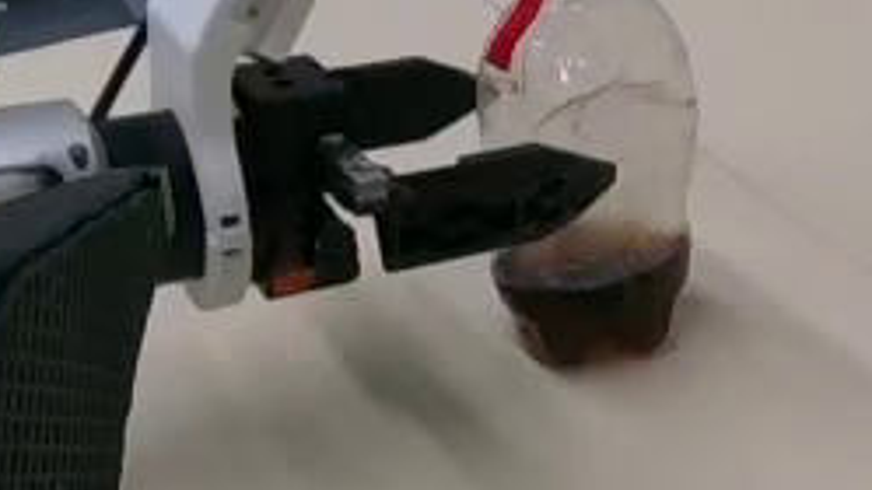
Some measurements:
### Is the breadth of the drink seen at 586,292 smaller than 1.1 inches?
No

